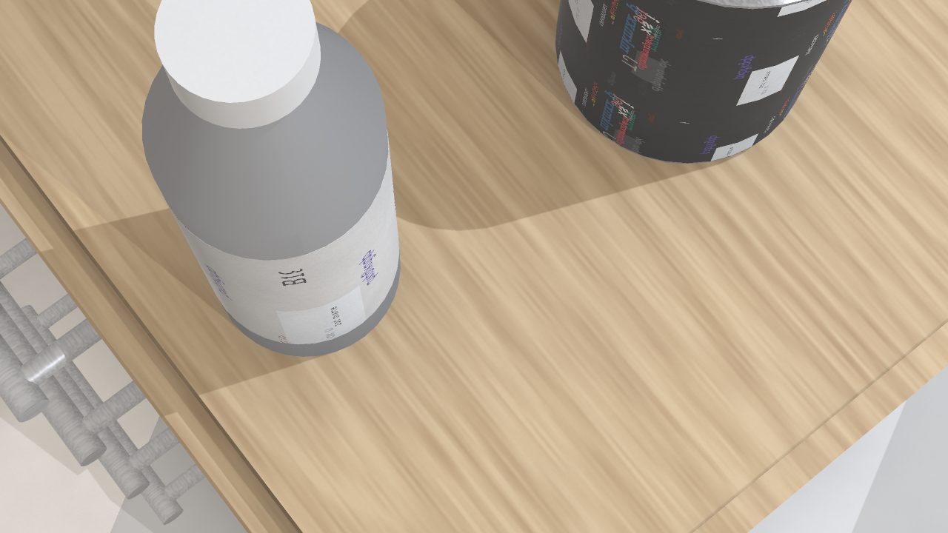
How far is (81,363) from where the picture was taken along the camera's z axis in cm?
78.7

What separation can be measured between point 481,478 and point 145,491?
33.2 cm

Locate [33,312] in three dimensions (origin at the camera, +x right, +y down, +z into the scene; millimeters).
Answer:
(-209, 22, 743)

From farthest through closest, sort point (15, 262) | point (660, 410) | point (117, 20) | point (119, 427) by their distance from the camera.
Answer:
point (119, 427) > point (15, 262) > point (117, 20) > point (660, 410)

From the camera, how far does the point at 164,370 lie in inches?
17.54

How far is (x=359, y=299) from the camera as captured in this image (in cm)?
40.1

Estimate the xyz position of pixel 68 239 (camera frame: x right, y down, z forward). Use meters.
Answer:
(-0.118, -0.008, 0.456)

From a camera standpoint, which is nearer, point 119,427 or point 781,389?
point 781,389

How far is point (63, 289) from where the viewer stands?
0.798m

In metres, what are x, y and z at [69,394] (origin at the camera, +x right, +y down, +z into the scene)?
(-0.166, 0.053, 0.644)

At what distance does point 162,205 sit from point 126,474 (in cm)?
22.0

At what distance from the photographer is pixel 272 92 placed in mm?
289

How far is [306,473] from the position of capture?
16.80 inches

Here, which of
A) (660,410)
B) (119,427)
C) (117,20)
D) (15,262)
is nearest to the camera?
(660,410)

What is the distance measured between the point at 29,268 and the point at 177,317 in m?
0.390

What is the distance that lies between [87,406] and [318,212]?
0.347m

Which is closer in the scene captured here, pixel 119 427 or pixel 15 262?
pixel 15 262

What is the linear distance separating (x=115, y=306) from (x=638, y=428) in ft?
0.504

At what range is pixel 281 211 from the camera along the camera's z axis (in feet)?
1.066

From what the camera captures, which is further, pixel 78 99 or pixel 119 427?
pixel 119 427

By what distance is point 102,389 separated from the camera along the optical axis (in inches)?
30.84

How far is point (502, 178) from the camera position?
0.452 metres
